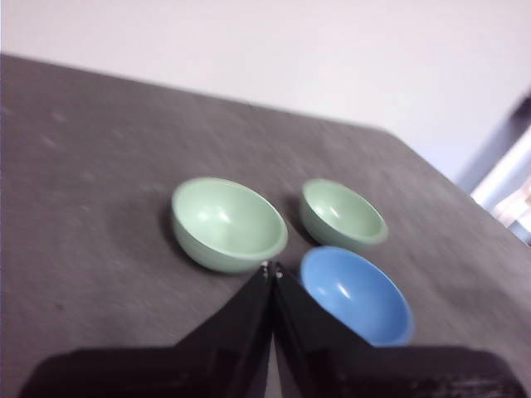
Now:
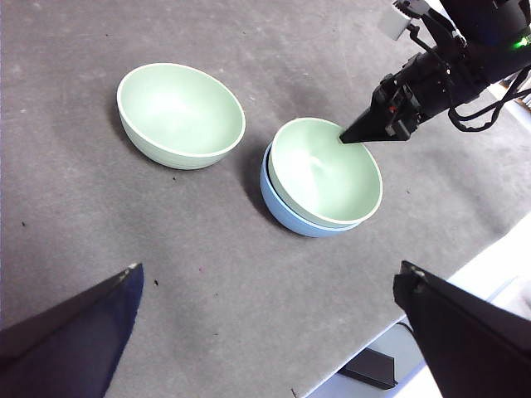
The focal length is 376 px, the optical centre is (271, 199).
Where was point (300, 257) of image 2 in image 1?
hidden
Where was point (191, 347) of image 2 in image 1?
out of view
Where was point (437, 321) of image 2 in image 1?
on the gripper
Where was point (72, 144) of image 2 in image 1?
[122, 240]
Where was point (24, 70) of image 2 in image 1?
[95, 176]
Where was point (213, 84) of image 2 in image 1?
[258, 200]
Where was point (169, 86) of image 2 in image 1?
[218, 199]
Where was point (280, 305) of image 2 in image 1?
out of view
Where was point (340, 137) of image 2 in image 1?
hidden
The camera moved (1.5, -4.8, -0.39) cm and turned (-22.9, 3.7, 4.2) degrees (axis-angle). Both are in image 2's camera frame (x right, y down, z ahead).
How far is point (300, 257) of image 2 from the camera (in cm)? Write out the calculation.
Match in image 1: hidden, so can't triangulate
Depth ≈ 43.0 cm
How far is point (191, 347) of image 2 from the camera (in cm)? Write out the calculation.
Match in image 1: out of view, so can't triangulate
Depth ≈ 33.0 cm
